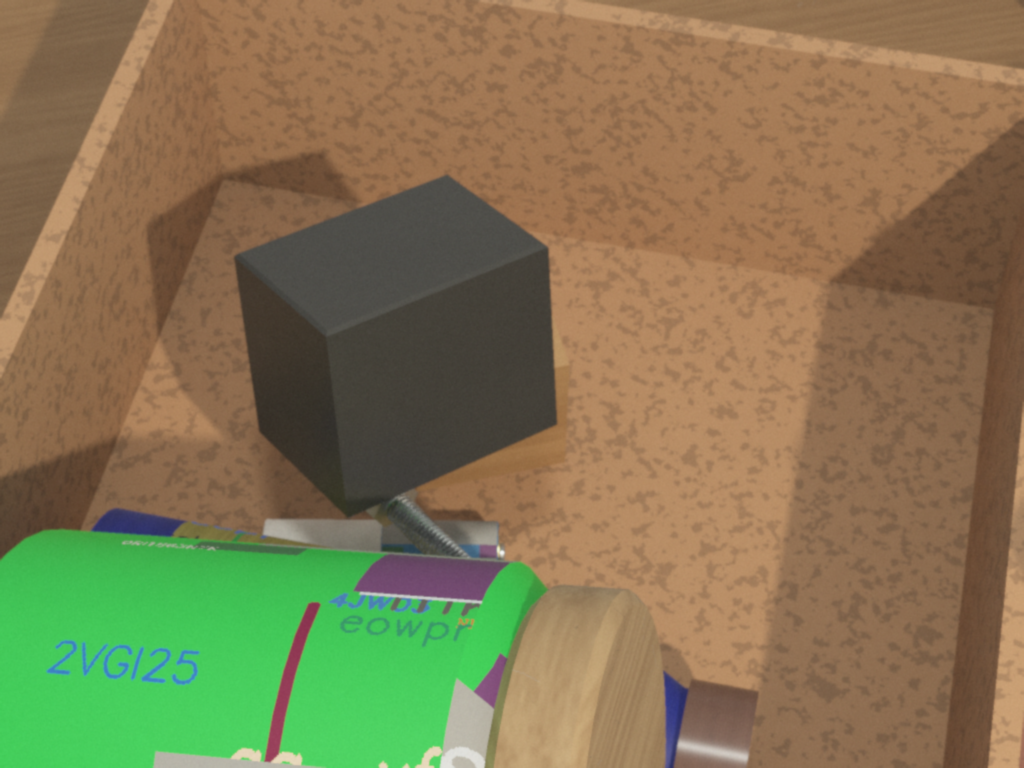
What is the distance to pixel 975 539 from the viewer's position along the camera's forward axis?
1.552 ft

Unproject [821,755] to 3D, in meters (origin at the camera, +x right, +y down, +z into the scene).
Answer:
(0.063, 0.076, 0.458)

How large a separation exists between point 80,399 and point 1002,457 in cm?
19.1

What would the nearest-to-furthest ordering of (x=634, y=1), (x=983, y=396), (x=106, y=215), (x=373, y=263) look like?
(x=373, y=263) < (x=106, y=215) < (x=983, y=396) < (x=634, y=1)

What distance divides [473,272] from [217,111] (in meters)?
0.148

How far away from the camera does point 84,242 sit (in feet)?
1.507

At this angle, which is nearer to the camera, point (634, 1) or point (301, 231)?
point (301, 231)

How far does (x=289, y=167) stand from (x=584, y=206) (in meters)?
0.073

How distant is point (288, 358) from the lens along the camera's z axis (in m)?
0.415

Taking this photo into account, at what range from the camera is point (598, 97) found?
505 millimetres

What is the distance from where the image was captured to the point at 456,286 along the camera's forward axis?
0.408 m

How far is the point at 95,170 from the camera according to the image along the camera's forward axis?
18.04 inches

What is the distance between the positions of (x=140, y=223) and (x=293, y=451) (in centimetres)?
8.9

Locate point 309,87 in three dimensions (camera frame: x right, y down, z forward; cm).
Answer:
(-4.7, -6.9, 52.3)

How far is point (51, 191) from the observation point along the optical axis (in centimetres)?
55.9

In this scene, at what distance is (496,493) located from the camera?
1.632 ft

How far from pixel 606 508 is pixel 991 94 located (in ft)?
0.400

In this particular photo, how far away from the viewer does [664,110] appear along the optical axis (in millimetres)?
504

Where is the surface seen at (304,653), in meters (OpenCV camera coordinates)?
(-0.031, 0.040, 0.334)

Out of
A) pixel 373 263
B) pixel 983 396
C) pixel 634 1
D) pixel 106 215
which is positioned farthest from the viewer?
pixel 634 1

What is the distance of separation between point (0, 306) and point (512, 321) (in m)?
0.168

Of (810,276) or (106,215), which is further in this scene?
(810,276)

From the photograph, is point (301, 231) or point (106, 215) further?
point (106, 215)
